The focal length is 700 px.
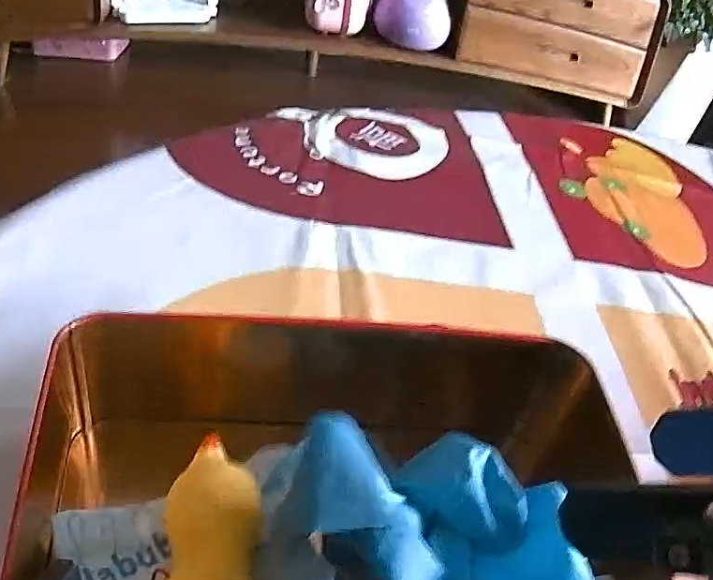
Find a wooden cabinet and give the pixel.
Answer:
(411, 61)

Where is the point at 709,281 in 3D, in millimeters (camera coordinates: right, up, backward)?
(241, 15, -435)

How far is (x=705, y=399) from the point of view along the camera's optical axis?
13.36 inches

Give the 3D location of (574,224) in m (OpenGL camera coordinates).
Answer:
(0.144, 0.046, -0.445)

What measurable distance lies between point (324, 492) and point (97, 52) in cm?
178.2

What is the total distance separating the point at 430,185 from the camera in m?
0.443

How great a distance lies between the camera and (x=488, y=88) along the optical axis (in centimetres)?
178.8

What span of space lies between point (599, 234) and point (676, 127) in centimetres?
161.5

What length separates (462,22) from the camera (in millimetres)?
1581

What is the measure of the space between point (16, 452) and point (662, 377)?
12.26 inches

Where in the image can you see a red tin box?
(66, 439)

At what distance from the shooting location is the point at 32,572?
0.161 metres

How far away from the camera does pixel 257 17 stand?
5.425ft

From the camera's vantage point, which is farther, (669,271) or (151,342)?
(669,271)

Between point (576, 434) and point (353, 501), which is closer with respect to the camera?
point (353, 501)

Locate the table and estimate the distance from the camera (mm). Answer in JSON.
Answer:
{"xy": [216, 252], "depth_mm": 351}

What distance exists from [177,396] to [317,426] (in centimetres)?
9.3

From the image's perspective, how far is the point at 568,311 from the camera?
370 millimetres

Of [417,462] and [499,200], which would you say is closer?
[417,462]

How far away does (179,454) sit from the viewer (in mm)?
247
